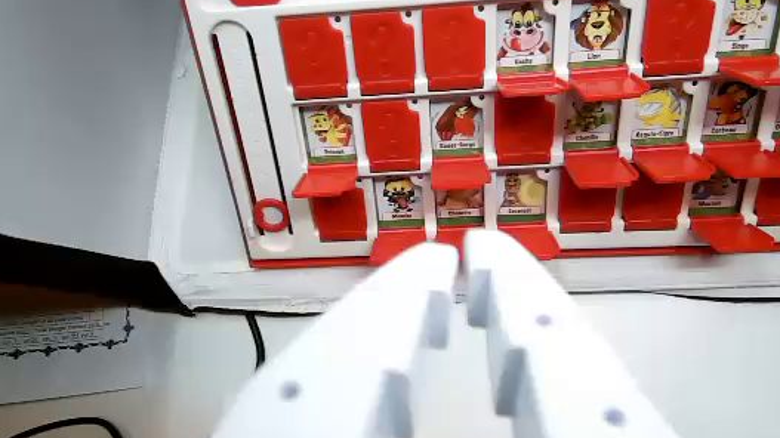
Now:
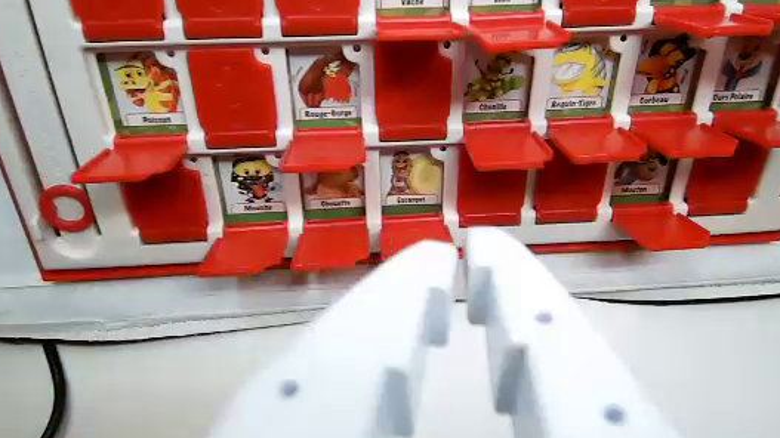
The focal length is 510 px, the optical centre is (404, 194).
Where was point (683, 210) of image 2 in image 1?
[752, 221]
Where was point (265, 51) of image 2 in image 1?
[415, 101]
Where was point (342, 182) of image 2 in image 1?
[465, 197]
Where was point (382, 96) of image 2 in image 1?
[499, 132]
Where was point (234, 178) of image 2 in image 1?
[385, 193]
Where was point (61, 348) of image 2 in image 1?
[258, 318]
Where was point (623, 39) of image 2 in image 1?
[694, 83]
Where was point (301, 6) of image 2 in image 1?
[442, 70]
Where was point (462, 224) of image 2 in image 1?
[563, 230]
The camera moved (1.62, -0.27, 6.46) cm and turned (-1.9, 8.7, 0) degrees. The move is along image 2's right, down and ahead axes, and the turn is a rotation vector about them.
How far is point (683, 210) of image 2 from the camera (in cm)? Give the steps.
In image 1: (752, 221)
Lens distortion: small
With the camera's turn undone = (752, 221) rotated by (1.9, -8.7, 0) degrees = (648, 202)
Parallax in x = 648 - 683 = -35 px
Pixels from centre = 648 - 404 = 244 px
Depth = (focal length × move right - pixels from centre × move ahead) / parallax = (510 × 1.62 - 244 × 6.46) / (-35) = (826.2 - 1576.24) / (-35) = -750.04 / (-35) = 21.4 cm
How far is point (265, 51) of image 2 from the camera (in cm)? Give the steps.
In image 1: (415, 101)
Lens distortion: small
With the camera's turn undone = (415, 101) rotated by (1.9, -8.7, 0) degrees = (337, 83)
Parallax in x = 337 - 265 = 72 px
Pixels from centre = 337 - 404 = -67 px
Depth = (focal length × move right - pixels from centre × move ahead) / parallax = (510 × 1.62 - (-67) × 6.46) / 72 = (826.2 - (-432.82)) / 72 = 1259.02 / 72 = 17.5 cm
